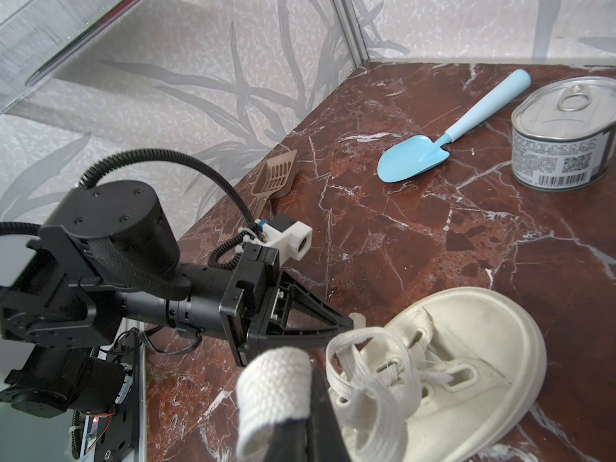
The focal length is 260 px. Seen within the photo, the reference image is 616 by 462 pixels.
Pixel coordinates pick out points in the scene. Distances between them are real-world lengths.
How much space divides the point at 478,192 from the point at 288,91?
1.670ft

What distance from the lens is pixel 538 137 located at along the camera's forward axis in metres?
0.233

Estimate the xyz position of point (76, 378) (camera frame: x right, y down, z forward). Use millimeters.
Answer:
(-300, 179, 329)

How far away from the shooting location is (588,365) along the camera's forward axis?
18.7cm

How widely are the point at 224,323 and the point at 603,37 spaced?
531 millimetres

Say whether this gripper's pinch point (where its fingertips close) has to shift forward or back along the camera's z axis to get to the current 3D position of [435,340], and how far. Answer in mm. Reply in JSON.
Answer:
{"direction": "forward", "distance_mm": 101}

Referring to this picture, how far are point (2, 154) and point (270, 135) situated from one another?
511mm

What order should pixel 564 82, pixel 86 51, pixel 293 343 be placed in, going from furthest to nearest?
pixel 86 51 → pixel 564 82 → pixel 293 343

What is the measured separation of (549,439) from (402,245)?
183 mm

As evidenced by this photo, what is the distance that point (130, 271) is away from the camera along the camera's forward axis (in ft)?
0.566

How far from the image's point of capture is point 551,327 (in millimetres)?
207

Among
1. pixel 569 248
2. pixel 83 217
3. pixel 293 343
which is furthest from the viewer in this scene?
pixel 569 248

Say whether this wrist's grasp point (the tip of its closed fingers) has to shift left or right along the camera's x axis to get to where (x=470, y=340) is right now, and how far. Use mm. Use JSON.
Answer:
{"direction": "right", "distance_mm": 117}

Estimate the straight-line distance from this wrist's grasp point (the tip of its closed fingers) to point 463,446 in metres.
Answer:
0.145

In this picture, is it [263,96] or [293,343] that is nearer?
[293,343]

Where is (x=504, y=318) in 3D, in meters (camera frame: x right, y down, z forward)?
(0.136, 0.057, 0.182)

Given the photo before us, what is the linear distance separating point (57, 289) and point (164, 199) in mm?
459

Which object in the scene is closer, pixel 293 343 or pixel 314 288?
pixel 293 343

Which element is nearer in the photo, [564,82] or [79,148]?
[564,82]

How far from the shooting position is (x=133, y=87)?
505 mm

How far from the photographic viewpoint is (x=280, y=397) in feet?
0.231

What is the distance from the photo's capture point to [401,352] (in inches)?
7.69

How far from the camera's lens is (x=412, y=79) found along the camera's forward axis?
49.3 cm

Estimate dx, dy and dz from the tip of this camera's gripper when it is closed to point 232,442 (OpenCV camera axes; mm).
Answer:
(-79, 163, 185)

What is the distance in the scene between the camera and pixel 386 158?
0.379 meters

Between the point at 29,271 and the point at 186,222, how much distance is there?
48.4 centimetres

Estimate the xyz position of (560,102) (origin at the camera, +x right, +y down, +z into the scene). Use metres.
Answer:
(0.232, -0.111, 0.245)
